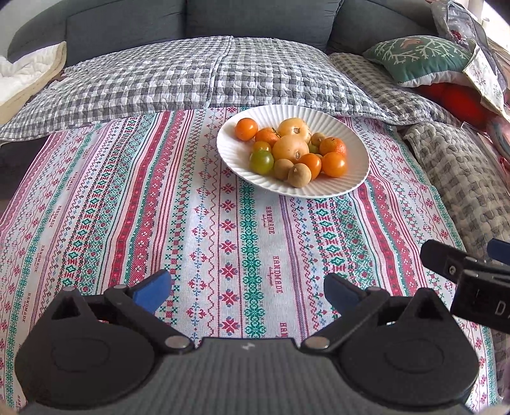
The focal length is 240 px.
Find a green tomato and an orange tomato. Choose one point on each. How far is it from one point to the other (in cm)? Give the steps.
Green tomato: at (261, 162), depth ≈ 27.3 cm
Orange tomato: at (334, 164), depth ≈ 27.6 cm
Offset in the image plane ≈ 9.1 cm
Depth offset = 27.6 − 27.3 = 0.3 cm
Straight-line distance = √(offset in the image plane² + depth offset²) = √(9.1² + 0.3²) = 9.1 cm
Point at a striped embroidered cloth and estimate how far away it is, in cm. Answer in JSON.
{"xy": [204, 223], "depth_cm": 26.8}
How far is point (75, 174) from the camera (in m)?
0.32
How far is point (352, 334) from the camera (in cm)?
6.4
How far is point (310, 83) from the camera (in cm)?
41.5
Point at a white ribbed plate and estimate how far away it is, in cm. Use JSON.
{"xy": [357, 150], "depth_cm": 31.0}
